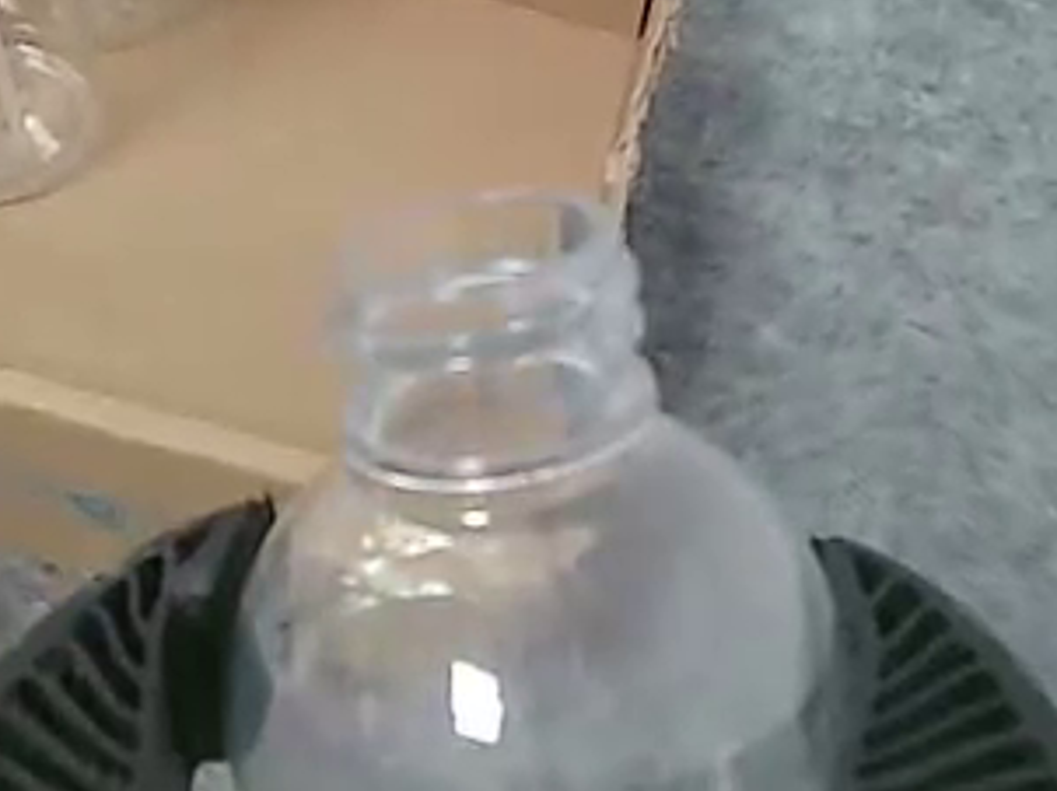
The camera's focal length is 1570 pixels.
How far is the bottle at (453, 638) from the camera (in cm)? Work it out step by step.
Real size ~ 4.2 cm
Edge pixels: (239, 638), (831, 638)
Apparent size = 831 - 239 = 592 px
Depth = focal length * real size / apparent size = 1570 * 4.2 / 592 = 11.1 cm
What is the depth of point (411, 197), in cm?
31.4
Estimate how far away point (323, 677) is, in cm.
10.9
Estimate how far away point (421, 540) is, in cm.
11.0
